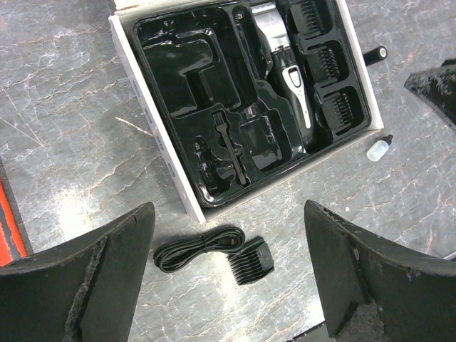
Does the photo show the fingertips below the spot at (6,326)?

no

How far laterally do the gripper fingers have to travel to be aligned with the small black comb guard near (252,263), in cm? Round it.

right 3

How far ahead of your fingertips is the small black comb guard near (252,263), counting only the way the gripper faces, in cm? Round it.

5

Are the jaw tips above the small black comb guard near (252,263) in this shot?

yes

